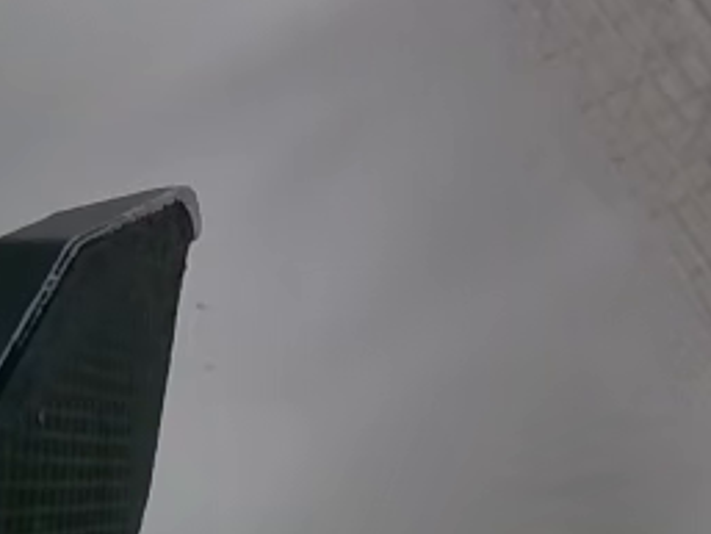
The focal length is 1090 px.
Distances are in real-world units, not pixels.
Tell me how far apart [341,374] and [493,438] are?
34mm

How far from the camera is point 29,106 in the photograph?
0.250 meters

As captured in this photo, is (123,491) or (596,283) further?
(596,283)

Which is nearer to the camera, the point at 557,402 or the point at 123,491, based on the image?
the point at 123,491

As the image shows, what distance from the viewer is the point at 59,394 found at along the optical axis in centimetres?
7.4

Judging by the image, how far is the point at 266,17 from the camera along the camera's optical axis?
0.818ft

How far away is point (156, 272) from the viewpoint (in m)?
0.096

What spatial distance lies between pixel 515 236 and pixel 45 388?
16.7 cm

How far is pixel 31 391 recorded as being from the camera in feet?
0.230

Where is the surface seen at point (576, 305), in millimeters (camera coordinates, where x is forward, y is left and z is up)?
(224, -47, -8)

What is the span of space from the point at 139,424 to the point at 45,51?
181mm

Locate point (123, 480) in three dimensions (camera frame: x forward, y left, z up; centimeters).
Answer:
(8.8, 1.8, -1.6)

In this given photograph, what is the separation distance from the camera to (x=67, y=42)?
9.95 inches

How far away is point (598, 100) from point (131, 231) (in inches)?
6.58

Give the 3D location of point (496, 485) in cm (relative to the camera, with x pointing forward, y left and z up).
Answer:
(21.7, -2.8, -4.4)

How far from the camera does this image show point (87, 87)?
0.818 ft

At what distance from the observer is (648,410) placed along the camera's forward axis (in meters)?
0.217

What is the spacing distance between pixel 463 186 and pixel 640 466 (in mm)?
70

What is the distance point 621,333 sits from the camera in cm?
22.2

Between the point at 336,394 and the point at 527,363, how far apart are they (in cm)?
4.0
